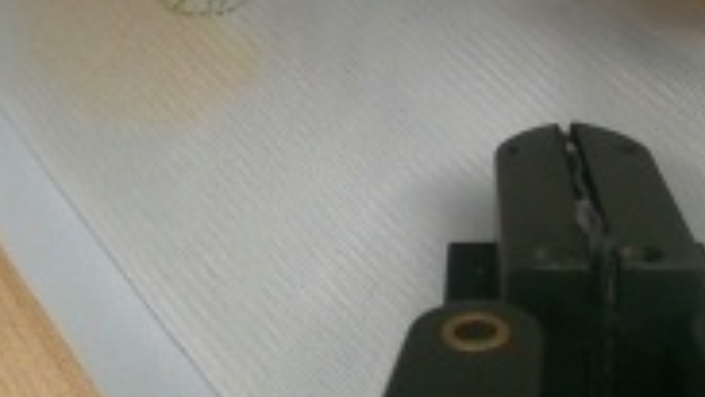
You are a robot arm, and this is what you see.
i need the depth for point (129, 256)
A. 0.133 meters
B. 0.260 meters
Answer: A. 0.133 meters
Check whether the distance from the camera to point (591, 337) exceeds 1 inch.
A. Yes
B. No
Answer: A. Yes
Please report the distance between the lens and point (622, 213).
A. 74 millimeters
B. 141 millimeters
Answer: A. 74 millimeters
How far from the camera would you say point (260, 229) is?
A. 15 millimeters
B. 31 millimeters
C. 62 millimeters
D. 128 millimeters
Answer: D. 128 millimeters
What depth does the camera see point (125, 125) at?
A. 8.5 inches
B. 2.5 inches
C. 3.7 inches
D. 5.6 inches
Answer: D. 5.6 inches
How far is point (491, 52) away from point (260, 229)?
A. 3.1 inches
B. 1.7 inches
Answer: B. 1.7 inches
